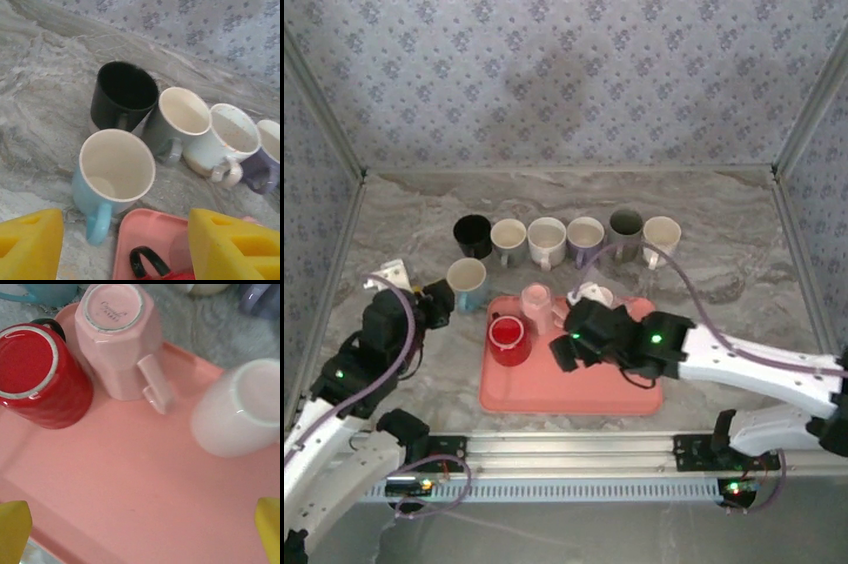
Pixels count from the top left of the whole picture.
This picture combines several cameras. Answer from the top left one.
[INFO] the grey mug at (179, 117) ahead of fingertips along the gripper's axis: 28 centimeters
[INFO] range to the black mug at (122, 94) from gripper tips: 29 centimeters
[INFO] sideways offset of the grey mug at (179, 117) from fingertips: right 8 centimeters
